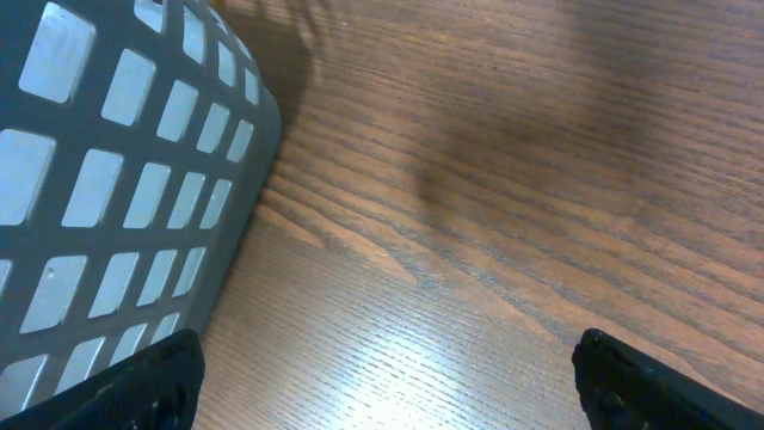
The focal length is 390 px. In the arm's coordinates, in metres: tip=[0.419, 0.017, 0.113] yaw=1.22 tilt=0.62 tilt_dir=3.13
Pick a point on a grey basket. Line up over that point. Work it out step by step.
Grey basket: pixel (141, 121)
Spot straight below the gripper: (431, 304)
Error right in the picture ≈ -0.081 m
Error up in the picture ≈ 0.066 m
Picture right, in the arm's axes = (cos(yaw), sin(yaw)) = (cos(1.22), sin(1.22)) = (0.344, 0.939)
Picture up, in the arm's axes = (-sin(yaw), cos(yaw)) = (-0.939, 0.344)
Move = error right × picture right + error up × picture up = -0.081 × (0.344, 0.939) + 0.066 × (-0.939, 0.344) = (-0.090, -0.053) m
New position = tip + move = (0.419, 0.017) + (-0.090, -0.053) = (0.329, -0.036) m
Distance to move = √((-0.090)² + (-0.053)²) = 0.104 m
Lined up before moving (within 0.02 m)? 0.104 ≥ 0.02, so no
